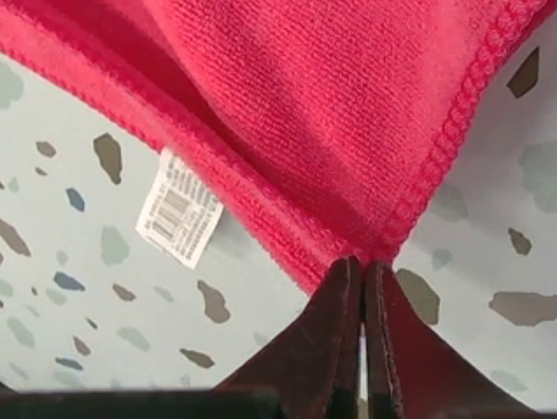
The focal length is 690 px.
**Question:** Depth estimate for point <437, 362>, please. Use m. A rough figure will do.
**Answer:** The camera is 0.09 m from point <437, 362>.

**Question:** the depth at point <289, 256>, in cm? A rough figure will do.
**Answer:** The camera is 18 cm from point <289, 256>.

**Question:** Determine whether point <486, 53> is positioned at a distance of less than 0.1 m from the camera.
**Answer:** No.

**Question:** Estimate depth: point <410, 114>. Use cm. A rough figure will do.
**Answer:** 15 cm or so.

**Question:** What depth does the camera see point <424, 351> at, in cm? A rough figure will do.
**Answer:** That's 9 cm.

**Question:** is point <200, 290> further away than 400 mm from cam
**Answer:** No.

